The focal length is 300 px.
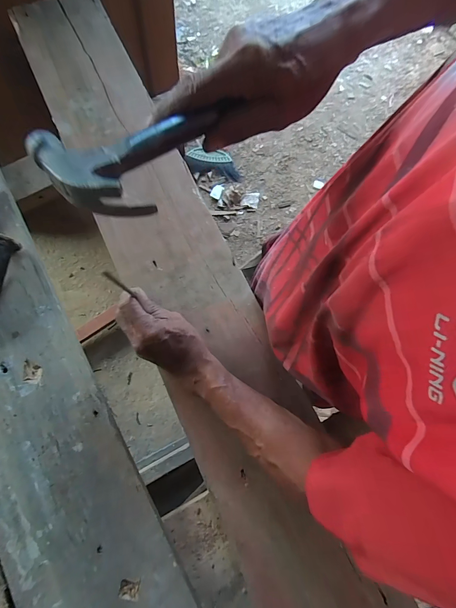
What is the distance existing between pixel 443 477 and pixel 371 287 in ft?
0.381

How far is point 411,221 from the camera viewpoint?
174 mm

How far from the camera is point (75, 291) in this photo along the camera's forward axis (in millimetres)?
1323

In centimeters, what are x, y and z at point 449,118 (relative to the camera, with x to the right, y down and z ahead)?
(12.7, -10.7, 18.8)

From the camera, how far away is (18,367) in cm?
39.8

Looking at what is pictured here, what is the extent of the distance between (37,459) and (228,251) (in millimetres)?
402

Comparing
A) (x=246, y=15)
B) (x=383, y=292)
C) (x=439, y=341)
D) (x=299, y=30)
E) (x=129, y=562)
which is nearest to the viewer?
(x=439, y=341)

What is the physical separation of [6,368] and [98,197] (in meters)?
0.349

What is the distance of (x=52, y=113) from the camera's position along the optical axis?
21.77 inches

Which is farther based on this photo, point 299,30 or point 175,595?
point 175,595

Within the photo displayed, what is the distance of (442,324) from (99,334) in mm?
1281

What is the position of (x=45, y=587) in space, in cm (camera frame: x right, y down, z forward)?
(-22.0, 34.1, 32.5)

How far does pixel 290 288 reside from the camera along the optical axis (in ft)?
1.232

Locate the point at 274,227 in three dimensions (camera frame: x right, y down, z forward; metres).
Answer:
(0.218, -0.366, 1.481)

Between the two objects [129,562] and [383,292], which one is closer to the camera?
[383,292]

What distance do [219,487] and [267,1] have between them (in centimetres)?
286.6

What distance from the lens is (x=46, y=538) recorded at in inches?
13.38

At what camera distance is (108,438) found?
384 millimetres

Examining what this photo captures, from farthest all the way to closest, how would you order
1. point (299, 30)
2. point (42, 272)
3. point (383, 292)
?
1. point (42, 272)
2. point (299, 30)
3. point (383, 292)

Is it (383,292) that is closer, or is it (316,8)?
(383,292)

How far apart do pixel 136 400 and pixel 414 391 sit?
1199 mm

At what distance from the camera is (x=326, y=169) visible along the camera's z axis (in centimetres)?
165.7

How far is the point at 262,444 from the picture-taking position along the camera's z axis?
0.328 meters
